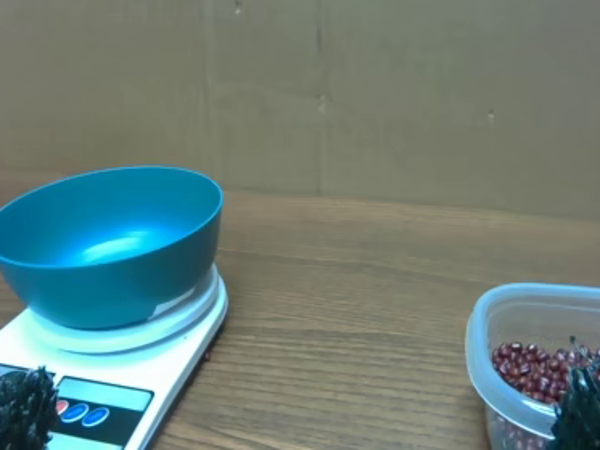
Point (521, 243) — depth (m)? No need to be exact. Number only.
0.53
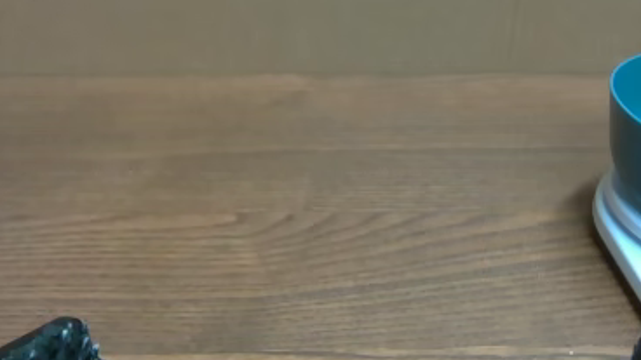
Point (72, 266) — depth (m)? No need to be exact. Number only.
0.37
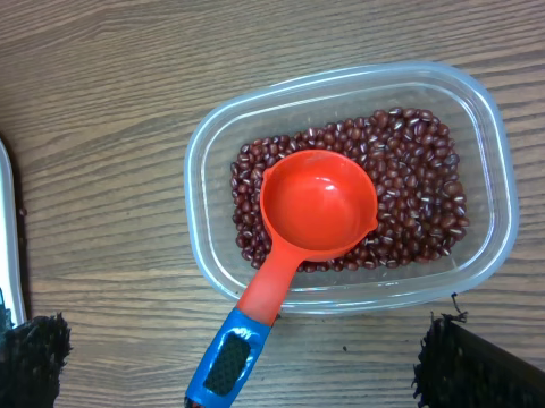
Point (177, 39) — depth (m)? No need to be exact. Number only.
0.29
